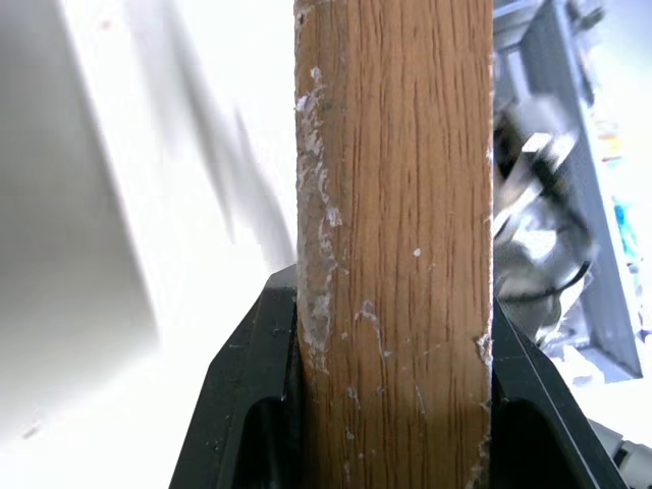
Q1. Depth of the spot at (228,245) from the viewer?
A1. That's 9.1 inches.

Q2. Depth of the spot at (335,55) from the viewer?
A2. That's 2.5 inches.

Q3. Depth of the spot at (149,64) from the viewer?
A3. That's 7.5 inches.

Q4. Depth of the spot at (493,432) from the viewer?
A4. That's 2.4 inches.

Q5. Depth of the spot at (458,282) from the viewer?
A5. That's 2.4 inches.

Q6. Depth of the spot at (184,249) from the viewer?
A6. That's 7.4 inches.

